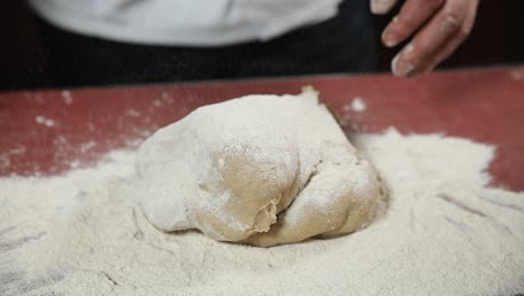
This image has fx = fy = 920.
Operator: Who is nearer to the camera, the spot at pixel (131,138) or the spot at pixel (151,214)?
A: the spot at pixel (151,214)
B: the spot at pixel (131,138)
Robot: A
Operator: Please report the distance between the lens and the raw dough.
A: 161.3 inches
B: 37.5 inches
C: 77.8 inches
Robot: B
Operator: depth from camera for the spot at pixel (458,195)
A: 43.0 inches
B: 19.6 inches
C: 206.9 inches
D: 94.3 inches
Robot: A
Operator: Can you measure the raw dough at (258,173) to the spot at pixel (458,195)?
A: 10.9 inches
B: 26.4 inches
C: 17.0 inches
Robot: A
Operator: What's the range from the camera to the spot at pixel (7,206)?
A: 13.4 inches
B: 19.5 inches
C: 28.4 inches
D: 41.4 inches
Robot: D
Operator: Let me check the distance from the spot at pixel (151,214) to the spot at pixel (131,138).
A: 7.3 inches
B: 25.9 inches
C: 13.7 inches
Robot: A
